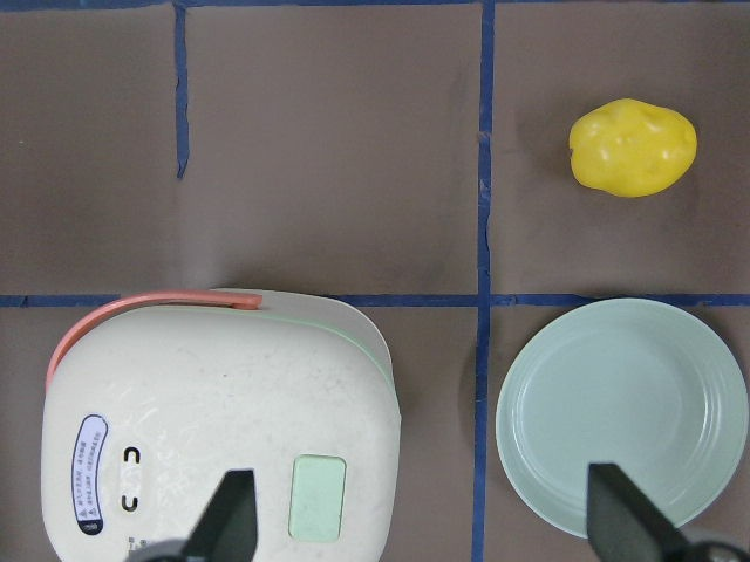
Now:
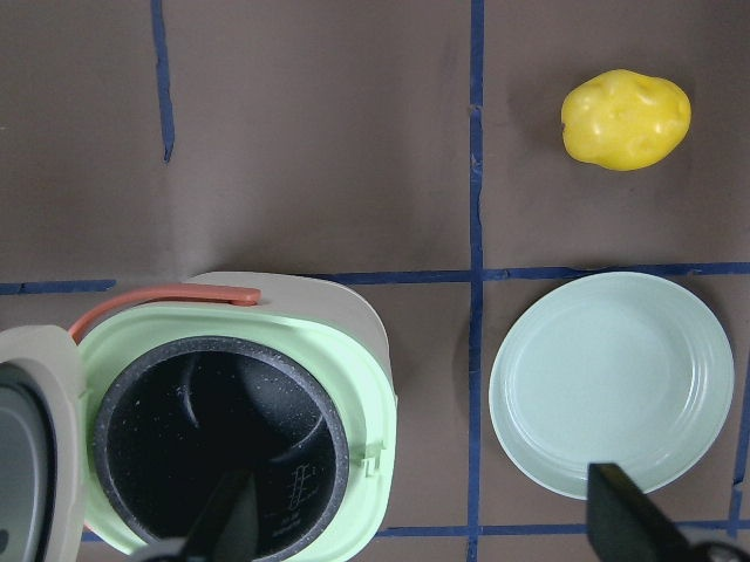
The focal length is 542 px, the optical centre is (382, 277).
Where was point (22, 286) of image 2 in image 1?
[26, 298]
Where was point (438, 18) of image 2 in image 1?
[450, 48]
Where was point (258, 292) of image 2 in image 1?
[260, 297]
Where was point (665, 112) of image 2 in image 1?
[671, 140]
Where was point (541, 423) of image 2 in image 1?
[550, 456]
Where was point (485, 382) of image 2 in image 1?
[492, 411]
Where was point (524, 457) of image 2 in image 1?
[531, 492]
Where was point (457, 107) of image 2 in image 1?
[466, 133]
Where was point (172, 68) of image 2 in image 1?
[190, 89]
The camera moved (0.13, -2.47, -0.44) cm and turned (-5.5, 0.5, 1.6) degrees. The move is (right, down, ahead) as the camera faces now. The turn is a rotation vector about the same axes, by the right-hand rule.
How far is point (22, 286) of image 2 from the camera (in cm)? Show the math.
In image 1: (26, 298)
Lens distortion: small
With the camera's turn undone = (26, 298) rotated by (5.5, -0.5, -1.6) degrees = (19, 256)
Parallax in y = 256 - 286 = -30 px
Pixels from centre = 256 - 277 = -21 px
Depth = (focal length · move down - pixels from centre · move ahead) / parallax = (542 · (-2.47) - (-21) · (-0.44)) / (-30) = (-1338.74 - 9.24) / (-30) = -1347.98 / (-30) = 44.9 cm
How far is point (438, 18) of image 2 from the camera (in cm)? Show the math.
In image 1: (450, 48)
Lens distortion: small
With the camera's turn undone = (450, 48) rotated by (5.5, -0.5, -1.6) degrees = (441, -18)
Parallax in y = -18 - 18 = -36 px
Pixels from centre = -18 - 277 = -295 px
Depth = (focal length · move down - pixels from centre · move ahead) / parallax = (542 · (-2.47) - (-295) · (-0.44)) / (-36) = (-1338.74 - 129.8) / (-36) = -1468.54 / (-36) = 40.8 cm
